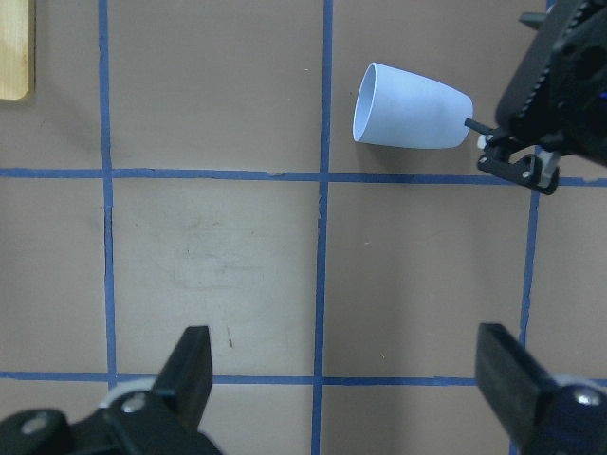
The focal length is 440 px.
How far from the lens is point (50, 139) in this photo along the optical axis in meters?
0.487

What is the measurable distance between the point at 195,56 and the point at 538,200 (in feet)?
1.368

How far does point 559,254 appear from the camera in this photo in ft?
1.657

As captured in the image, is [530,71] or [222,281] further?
[222,281]

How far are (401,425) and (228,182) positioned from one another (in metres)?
0.346

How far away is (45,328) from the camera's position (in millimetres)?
500

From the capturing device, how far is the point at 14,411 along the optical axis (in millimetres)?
505

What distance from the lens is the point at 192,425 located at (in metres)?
0.112

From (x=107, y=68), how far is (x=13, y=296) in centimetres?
27.7

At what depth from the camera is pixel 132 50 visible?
482 mm

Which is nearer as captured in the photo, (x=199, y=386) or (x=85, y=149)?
(x=199, y=386)

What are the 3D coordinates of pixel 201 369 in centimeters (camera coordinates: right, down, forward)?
(-3.0, 4.0, 12.4)

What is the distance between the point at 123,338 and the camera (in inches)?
19.79

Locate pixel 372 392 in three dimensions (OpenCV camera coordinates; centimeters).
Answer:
(7.7, 19.0, 51.1)

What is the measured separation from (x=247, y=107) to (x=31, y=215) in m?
0.270

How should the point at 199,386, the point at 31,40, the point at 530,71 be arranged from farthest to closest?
the point at 31,40
the point at 530,71
the point at 199,386

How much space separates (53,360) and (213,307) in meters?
0.194

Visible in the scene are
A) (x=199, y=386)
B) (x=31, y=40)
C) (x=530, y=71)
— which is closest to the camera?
(x=199, y=386)

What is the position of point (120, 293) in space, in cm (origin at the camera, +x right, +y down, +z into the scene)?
(-21.0, 7.3, 49.9)

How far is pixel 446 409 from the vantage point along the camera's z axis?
0.513 metres

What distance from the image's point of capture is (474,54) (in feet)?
1.606

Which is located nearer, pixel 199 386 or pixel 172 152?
pixel 199 386

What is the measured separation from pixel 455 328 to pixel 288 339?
193 mm
